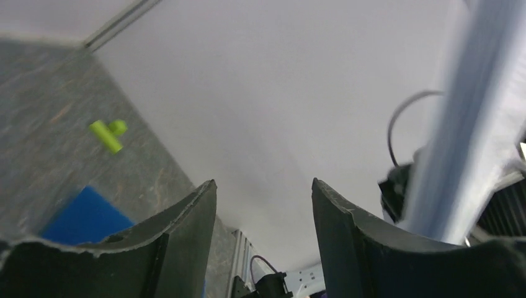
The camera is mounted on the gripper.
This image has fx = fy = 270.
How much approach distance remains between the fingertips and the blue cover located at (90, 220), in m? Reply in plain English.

I'd say 0.112 m.

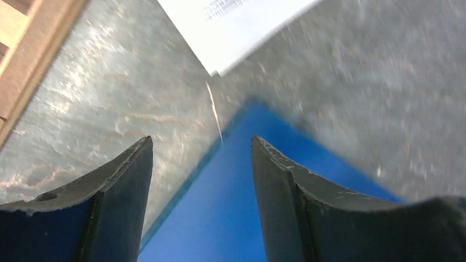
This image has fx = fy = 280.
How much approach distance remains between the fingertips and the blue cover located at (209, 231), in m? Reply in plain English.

I'd say 0.018 m.

